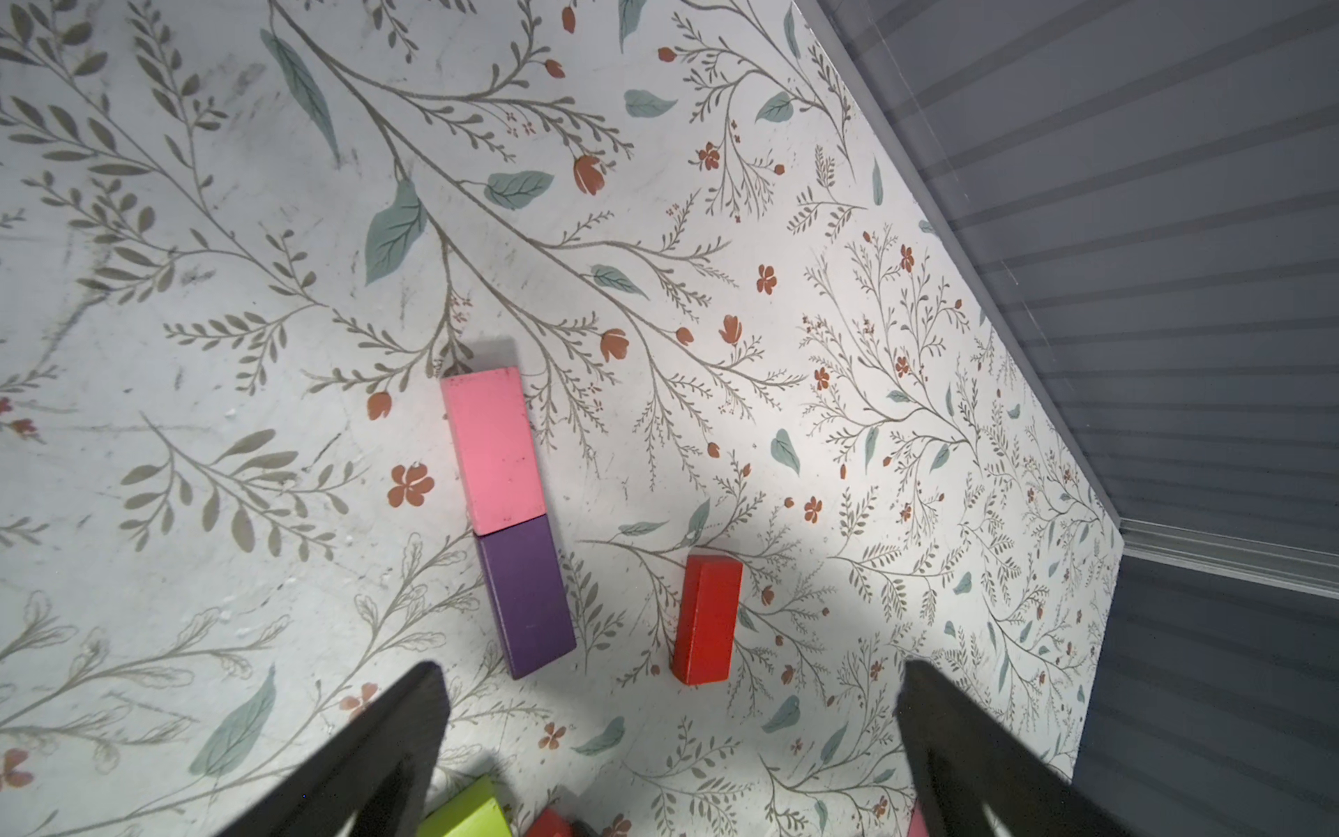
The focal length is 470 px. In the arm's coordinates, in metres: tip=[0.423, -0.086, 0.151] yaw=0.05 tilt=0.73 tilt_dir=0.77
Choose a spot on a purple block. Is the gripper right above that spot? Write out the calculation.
Purple block: pixel (524, 594)
Going straight down, the gripper lands at: (512, 548)
Error right in the image ≈ 0.005 m
Error up in the image ≈ -0.018 m
Image right, in the arm's axes = (cos(yaw), sin(yaw)) = (cos(0.05), sin(0.05)) = (0.999, 0.050)
Image up, in the arm's axes = (-sin(yaw), cos(yaw)) = (-0.050, 0.999)
Move = error right × image right + error up × image up = 0.005 × (0.999, 0.050) + (-0.018) × (-0.050, 0.999) = (0.006, -0.018) m
Goal = tip + move = (0.423, -0.086) + (0.006, -0.018) = (0.429, -0.104) m
Length of the move = √(0.006² + (-0.018)²) = 0.019 m
Lined up (within 0.02 m)? 0.019 < 0.02, so yes
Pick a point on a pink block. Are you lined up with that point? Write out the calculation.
Pink block: pixel (493, 448)
Going straight down, the gripper lands at: (512, 548)
Error right in the image ≈ -0.007 m
Error up in the image ≈ 0.039 m
Image right, in the arm's axes = (cos(yaw), sin(yaw)) = (cos(0.05), sin(0.05)) = (0.999, 0.050)
Image up, in the arm's axes = (-sin(yaw), cos(yaw)) = (-0.050, 0.999)
Move = error right × image right + error up × image up = -0.007 × (0.999, 0.050) + 0.039 × (-0.050, 0.999) = (-0.009, 0.039) m
Goal = tip + move = (0.423, -0.086) + (-0.009, 0.039) = (0.414, -0.047) m
Length of the move = √((-0.009)² + 0.039²) = 0.040 m
Lined up (within 0.02 m)? 0.040 ≥ 0.02, so no
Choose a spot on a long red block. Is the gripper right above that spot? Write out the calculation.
Long red block: pixel (706, 619)
Going straight down, the gripper lands at: (512, 548)
Error right in the image ≈ 0.099 m
Error up in the image ≈ -0.050 m
Image right, in the arm's axes = (cos(yaw), sin(yaw)) = (cos(0.05), sin(0.05)) = (0.999, 0.050)
Image up, in the arm's axes = (-sin(yaw), cos(yaw)) = (-0.050, 0.999)
Move = error right × image right + error up × image up = 0.099 × (0.999, 0.050) + (-0.050) × (-0.050, 0.999) = (0.101, -0.045) m
Goal = tip + move = (0.423, -0.086) + (0.101, -0.045) = (0.524, -0.131) m
Length of the move = √(0.101² + (-0.045)²) = 0.111 m
Lined up (within 0.02 m)? 0.111 ≥ 0.02, so no
